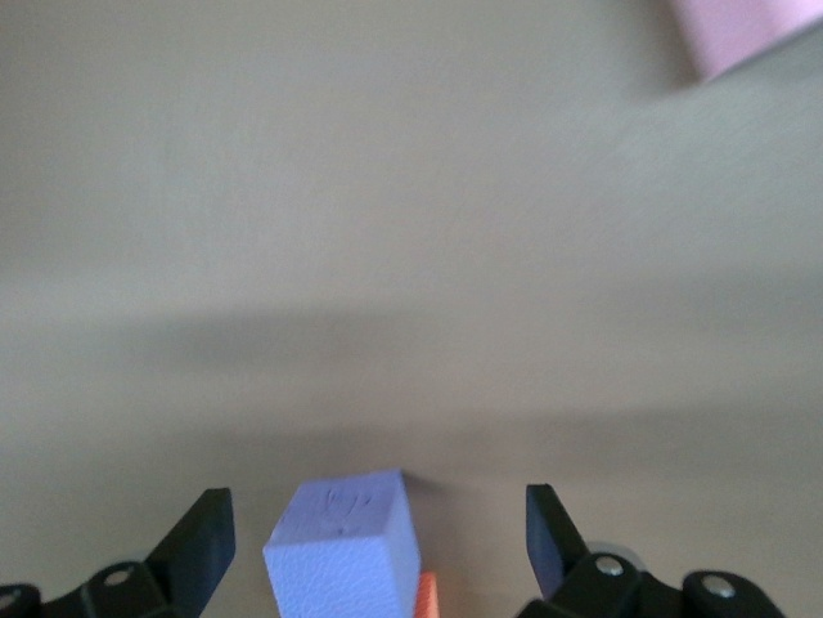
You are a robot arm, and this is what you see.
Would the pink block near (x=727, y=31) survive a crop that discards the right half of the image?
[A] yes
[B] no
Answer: B
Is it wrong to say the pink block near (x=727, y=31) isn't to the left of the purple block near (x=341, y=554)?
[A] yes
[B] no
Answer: B
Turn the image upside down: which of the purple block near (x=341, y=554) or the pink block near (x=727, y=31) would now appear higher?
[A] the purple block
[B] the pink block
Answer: A
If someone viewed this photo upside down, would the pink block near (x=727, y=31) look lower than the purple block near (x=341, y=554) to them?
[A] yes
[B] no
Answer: A
